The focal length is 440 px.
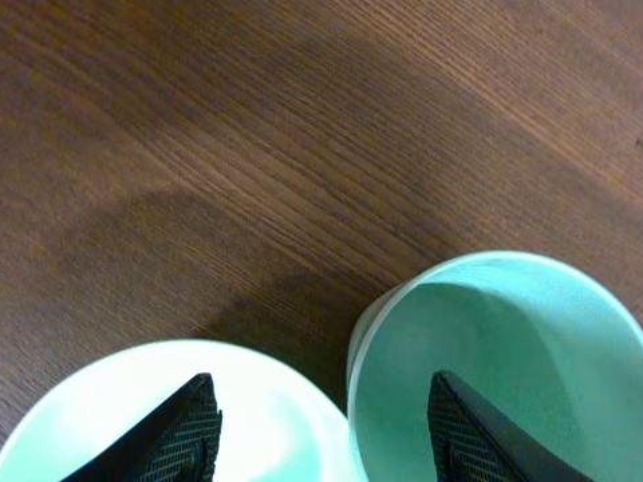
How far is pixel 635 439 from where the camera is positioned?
0.10 m

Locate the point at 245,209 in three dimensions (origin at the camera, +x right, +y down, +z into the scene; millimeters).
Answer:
(-33, -14, 190)

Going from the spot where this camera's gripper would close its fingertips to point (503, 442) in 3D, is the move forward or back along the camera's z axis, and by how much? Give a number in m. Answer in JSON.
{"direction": "back", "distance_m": 0.033}

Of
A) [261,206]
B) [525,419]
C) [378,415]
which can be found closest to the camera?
[525,419]

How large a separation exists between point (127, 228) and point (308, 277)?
0.08 meters

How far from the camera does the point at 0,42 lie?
19.4 centimetres

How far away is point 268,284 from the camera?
18.7cm

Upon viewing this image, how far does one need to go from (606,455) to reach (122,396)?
6.28 inches

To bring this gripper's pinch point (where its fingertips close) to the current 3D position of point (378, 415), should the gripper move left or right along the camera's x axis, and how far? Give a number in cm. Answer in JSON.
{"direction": "right", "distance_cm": 2.2}

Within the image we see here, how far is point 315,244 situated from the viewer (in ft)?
0.62

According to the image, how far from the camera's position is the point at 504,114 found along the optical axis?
0.659ft

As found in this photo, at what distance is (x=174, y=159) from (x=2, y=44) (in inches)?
3.68

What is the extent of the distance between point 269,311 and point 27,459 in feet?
0.31

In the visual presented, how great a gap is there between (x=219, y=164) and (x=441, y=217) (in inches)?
3.99

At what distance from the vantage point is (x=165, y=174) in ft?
0.62

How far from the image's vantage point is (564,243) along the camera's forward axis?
0.20 m

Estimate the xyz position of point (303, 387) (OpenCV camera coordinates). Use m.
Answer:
(-0.006, 0.046, 0.137)

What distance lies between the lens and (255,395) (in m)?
0.18

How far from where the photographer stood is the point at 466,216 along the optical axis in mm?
195

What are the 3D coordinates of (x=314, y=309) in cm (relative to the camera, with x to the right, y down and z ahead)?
(-0.3, 3.0, 18.7)

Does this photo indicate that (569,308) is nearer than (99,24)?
Yes

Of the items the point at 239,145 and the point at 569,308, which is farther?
the point at 239,145

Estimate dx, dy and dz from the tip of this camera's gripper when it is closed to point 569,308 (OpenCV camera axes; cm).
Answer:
(6.8, -1.5, 2.3)

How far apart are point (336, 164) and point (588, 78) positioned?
0.13 metres

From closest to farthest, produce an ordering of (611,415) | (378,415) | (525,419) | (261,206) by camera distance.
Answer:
(611,415) < (525,419) < (378,415) < (261,206)

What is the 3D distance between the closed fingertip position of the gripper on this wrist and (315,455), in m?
0.10
